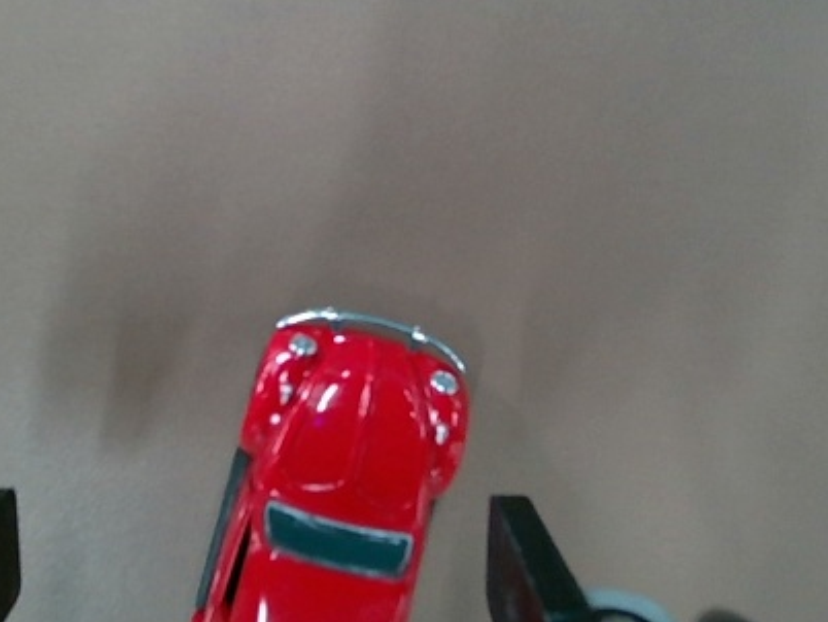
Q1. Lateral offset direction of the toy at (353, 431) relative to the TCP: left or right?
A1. Right.

